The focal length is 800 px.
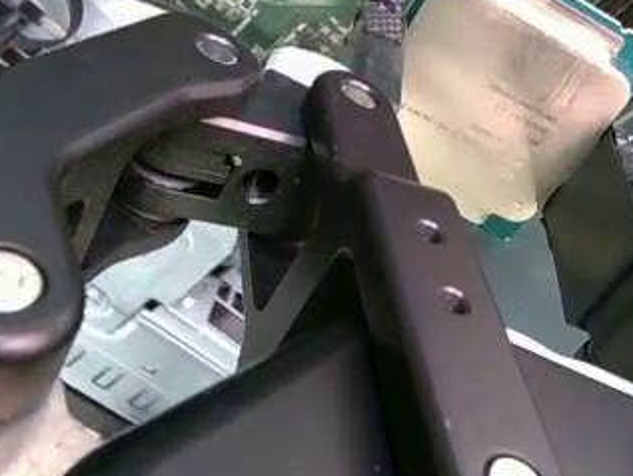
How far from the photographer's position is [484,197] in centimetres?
15.1

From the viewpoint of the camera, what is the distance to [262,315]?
0.341ft

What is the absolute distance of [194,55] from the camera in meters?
0.102

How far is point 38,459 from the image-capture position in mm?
68

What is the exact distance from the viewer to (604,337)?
122 mm

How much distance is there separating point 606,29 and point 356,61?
4.5cm

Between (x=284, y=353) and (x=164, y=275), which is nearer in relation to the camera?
(x=284, y=353)

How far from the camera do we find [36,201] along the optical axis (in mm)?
74

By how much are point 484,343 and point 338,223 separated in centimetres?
2.4

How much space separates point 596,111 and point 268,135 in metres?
0.066

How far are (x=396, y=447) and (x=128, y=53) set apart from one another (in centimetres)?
5.6

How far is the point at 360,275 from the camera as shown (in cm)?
8.3

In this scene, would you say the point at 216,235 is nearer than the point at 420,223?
No

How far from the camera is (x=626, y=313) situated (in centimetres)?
11.9

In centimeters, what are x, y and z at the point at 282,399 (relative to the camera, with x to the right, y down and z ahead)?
(-0.3, 1.4, 7.0)

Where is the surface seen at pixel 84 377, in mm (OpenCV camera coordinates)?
(-98, 59, 362)

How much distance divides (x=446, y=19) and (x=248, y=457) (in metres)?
0.092

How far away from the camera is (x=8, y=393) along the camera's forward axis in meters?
0.066

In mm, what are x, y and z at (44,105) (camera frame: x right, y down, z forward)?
(-27, -14, 84)

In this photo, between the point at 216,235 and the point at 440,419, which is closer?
the point at 440,419

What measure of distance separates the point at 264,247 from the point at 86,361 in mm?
265

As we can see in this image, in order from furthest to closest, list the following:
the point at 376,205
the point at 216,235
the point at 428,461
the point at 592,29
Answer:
the point at 216,235 → the point at 592,29 → the point at 376,205 → the point at 428,461

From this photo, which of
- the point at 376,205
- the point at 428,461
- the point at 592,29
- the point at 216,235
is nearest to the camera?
the point at 428,461
